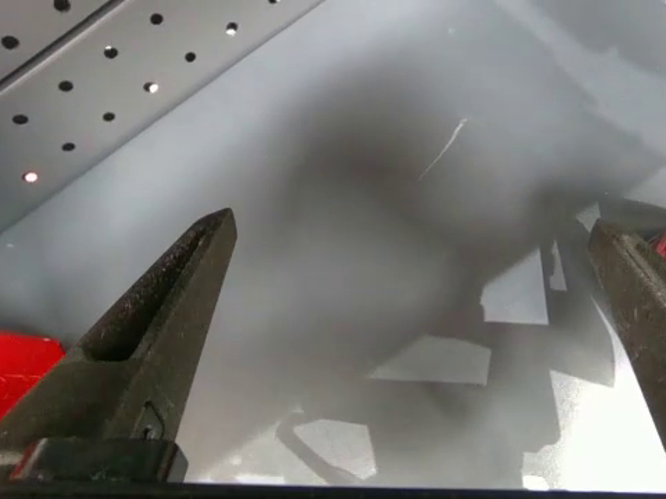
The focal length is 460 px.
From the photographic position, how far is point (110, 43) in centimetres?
19.6

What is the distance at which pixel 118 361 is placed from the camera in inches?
3.29

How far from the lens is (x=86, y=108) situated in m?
0.213

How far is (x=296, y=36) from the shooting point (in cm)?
22.1

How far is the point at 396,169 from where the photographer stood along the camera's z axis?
18.4 cm

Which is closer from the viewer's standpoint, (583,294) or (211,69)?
(583,294)

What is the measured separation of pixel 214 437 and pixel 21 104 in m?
0.156

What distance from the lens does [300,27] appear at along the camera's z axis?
22.3cm

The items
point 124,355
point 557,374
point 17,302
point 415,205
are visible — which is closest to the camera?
point 124,355

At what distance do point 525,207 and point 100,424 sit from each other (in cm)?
14.8

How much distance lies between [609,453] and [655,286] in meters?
0.072

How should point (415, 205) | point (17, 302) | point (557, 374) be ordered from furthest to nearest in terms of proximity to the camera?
1. point (17, 302)
2. point (415, 205)
3. point (557, 374)

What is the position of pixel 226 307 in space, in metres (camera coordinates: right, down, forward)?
(-0.042, 0.023, 0.186)

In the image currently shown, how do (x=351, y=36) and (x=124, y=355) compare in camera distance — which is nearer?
(x=124, y=355)

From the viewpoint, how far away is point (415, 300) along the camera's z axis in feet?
0.541

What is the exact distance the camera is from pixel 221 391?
0.175m

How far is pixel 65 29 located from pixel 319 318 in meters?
0.147

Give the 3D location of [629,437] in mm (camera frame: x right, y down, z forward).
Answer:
(92, 59, 132)

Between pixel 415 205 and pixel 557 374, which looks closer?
pixel 557 374

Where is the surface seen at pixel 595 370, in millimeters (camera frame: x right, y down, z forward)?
(86, 40, 140)

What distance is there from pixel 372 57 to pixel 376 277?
10.3 cm

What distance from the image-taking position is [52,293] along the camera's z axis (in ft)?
0.707

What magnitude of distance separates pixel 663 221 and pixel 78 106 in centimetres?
24.1
